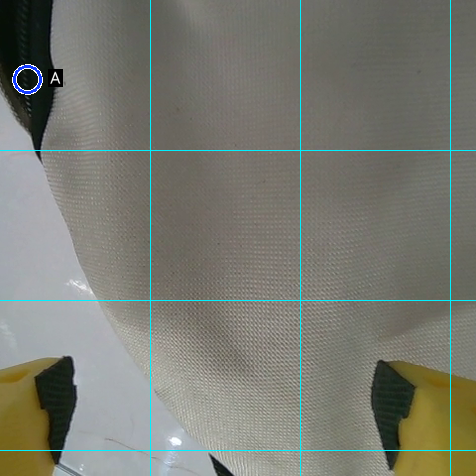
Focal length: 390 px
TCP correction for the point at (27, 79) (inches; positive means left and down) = (2.0, -2.5)
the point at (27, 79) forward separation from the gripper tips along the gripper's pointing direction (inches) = 1.5
